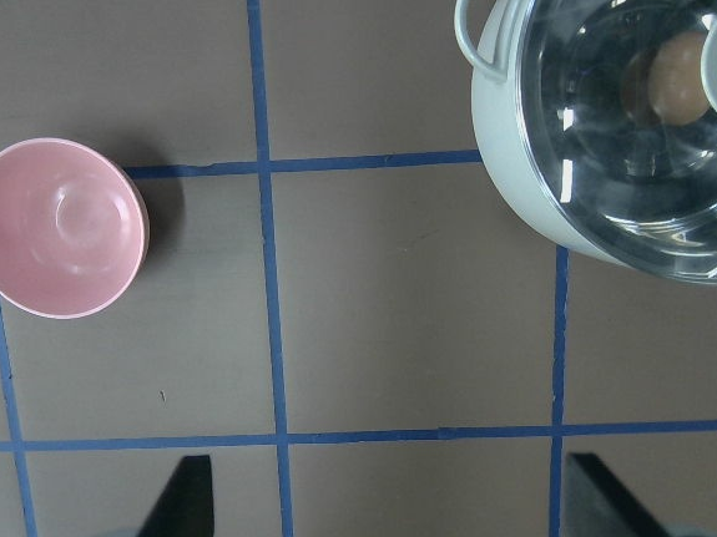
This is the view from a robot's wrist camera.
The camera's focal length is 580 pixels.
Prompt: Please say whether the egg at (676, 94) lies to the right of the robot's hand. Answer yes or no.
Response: Yes

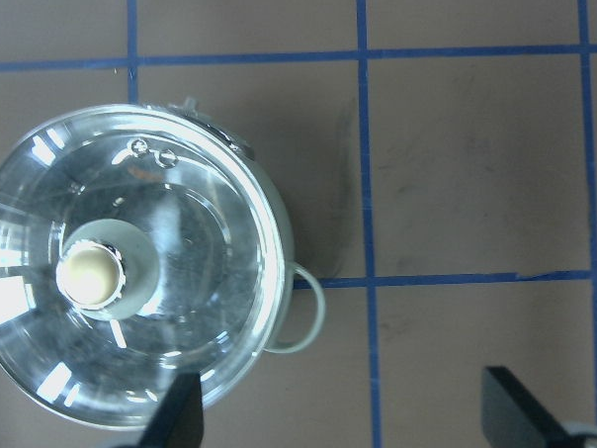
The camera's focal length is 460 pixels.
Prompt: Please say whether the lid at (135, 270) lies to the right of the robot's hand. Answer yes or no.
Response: No

